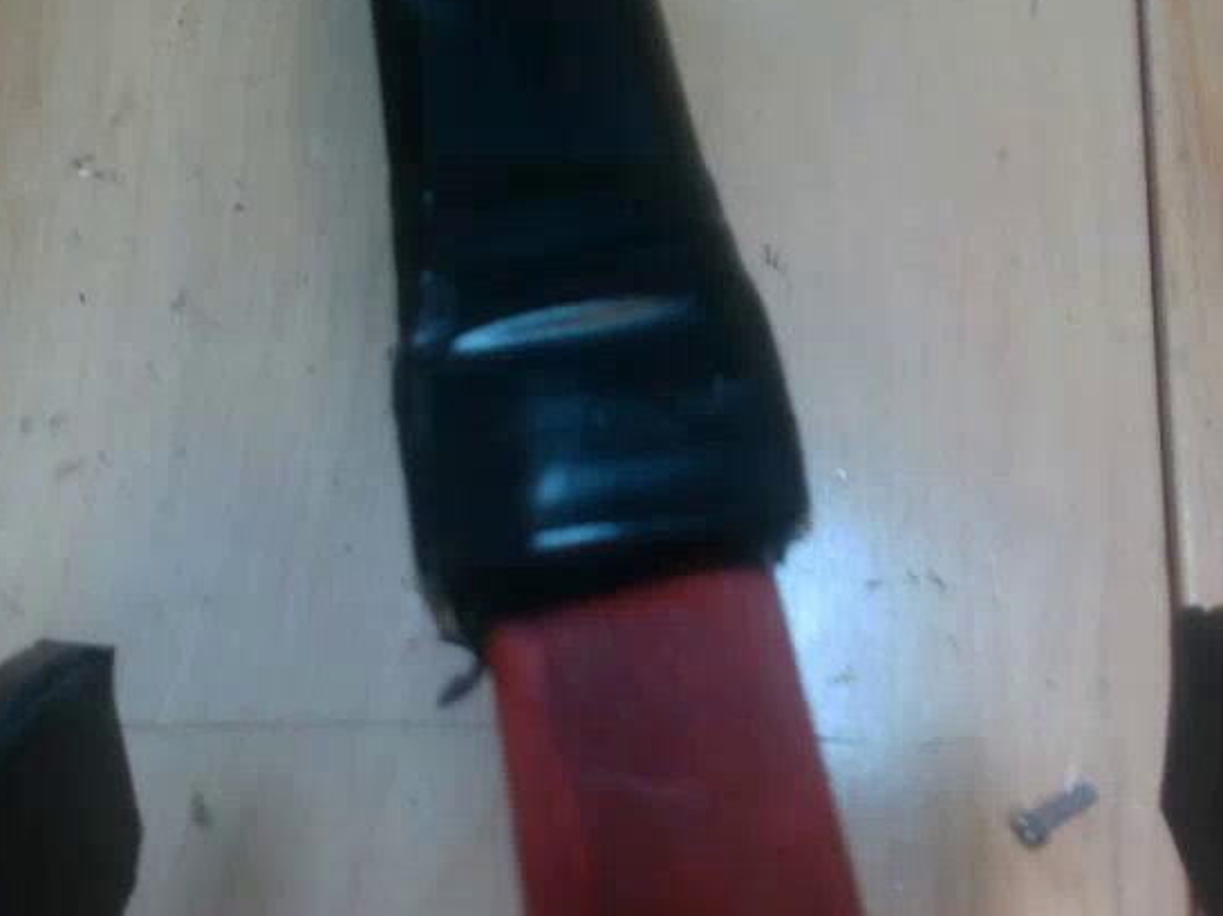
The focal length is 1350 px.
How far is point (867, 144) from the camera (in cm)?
23.0
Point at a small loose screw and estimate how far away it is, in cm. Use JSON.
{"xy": [1053, 809], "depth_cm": 20.0}
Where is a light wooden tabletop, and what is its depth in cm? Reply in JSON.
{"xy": [131, 292], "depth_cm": 23.0}
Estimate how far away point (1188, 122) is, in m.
0.228
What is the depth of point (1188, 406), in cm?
21.5
